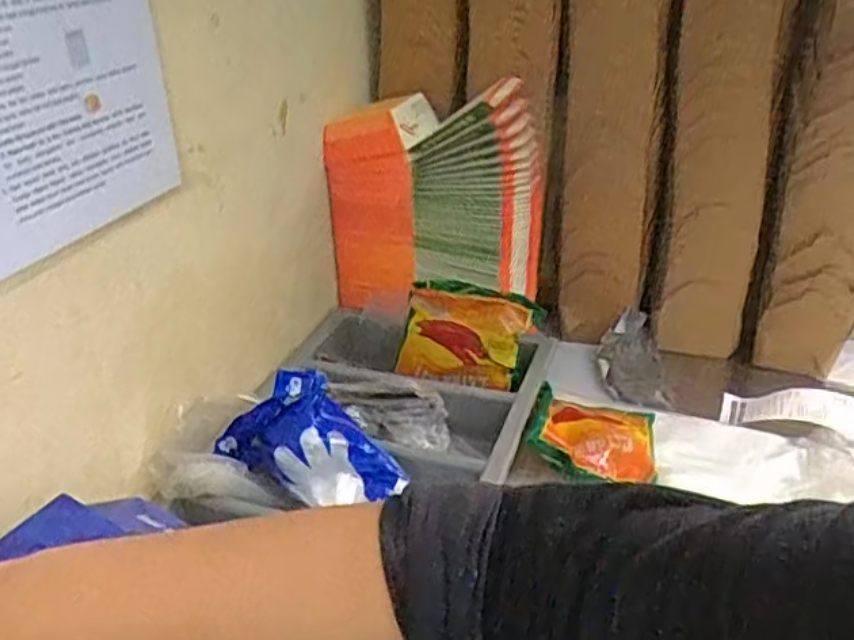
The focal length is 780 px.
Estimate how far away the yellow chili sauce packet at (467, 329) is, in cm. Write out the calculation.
Edges: (408, 305), (537, 331)
Real size ≈ 14.1 cm
Apparent size = √((537 − 408)² + (331 − 305)²) = 132 px
Depth = focal length × real size ÷ apparent size = 780 × 14.1 ÷ 132 = 83.3 cm
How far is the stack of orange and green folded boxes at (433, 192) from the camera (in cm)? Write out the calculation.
Edges: (395, 98), (395, 309)
Real size ≈ 24.4 cm
Apparent size = 309 − 98 = 211 px
Depth = focal length × real size ÷ apparent size = 780 × 24.4 ÷ 211 = 90.2 cm
